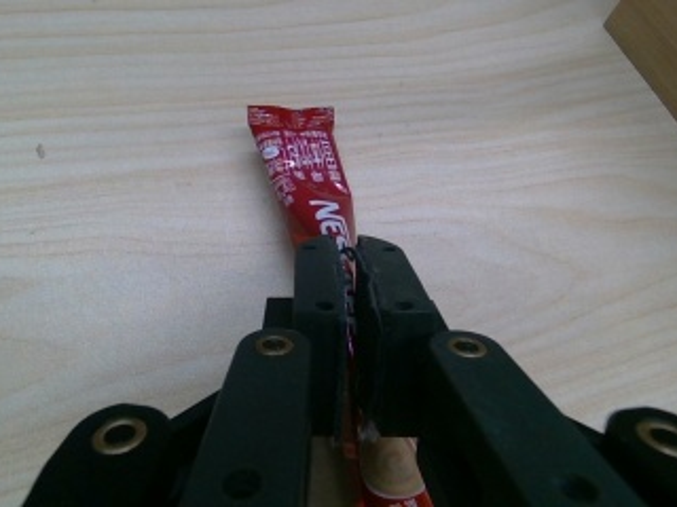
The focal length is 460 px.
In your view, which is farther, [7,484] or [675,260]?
[675,260]

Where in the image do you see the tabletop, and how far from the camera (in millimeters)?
(70, 159), 134 millimeters

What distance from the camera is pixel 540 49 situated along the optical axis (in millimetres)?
190

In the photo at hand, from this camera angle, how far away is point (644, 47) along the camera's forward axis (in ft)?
0.613

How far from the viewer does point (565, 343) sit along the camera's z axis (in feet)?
0.427

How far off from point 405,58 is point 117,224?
0.121 m

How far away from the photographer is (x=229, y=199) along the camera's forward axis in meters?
0.136

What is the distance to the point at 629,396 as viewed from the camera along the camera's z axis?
0.126 meters

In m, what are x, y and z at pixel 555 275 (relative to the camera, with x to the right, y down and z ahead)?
(0.064, 0.007, 0.140)

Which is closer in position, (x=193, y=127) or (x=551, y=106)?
(x=193, y=127)

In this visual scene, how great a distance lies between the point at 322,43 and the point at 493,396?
0.152 m

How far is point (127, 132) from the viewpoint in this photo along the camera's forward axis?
142 millimetres

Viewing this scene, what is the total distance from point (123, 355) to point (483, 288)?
0.324 feet

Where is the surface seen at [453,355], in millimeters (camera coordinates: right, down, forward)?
(17, 16, 71)

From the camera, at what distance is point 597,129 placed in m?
0.172

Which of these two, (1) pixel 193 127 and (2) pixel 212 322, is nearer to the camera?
(2) pixel 212 322

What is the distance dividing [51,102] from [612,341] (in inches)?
7.29

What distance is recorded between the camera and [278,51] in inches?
6.65
